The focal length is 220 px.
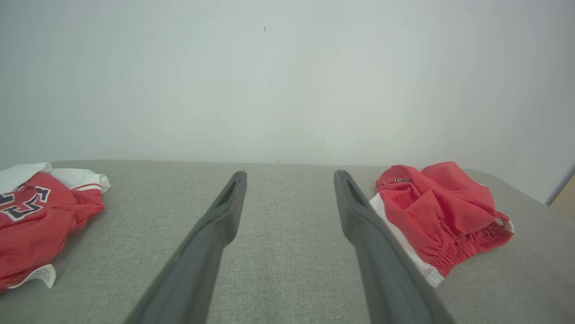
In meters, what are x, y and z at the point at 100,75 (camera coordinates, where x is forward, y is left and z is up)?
(0.441, 0.402, 0.207)

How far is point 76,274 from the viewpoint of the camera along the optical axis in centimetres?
19.0

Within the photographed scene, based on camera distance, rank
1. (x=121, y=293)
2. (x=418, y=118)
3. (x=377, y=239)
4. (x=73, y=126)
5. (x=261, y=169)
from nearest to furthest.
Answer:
(x=377, y=239)
(x=121, y=293)
(x=261, y=169)
(x=73, y=126)
(x=418, y=118)

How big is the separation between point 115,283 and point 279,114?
1.517 feet

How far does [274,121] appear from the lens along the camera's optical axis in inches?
22.03

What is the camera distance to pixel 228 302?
18.8 cm

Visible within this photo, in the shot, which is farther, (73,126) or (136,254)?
(73,126)

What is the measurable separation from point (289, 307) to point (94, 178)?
0.302m

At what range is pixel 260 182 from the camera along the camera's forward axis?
0.361 metres

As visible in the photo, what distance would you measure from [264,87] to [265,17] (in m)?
0.142

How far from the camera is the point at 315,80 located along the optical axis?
1.742 ft

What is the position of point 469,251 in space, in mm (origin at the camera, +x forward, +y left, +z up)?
(259, -228, -100)

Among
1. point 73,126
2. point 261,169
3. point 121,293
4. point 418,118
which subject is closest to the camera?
point 121,293

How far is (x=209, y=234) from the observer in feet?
0.244

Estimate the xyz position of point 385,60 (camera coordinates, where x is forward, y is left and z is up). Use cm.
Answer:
(53.8, -24.8, 28.3)

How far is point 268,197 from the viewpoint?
32.5 cm

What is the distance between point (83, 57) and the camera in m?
0.420

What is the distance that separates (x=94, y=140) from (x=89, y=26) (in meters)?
0.244

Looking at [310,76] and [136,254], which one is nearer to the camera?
[136,254]

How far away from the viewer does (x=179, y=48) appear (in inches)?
17.64

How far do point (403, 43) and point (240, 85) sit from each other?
1.377 ft

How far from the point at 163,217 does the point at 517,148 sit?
1131 mm

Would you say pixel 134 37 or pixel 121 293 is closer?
pixel 121 293
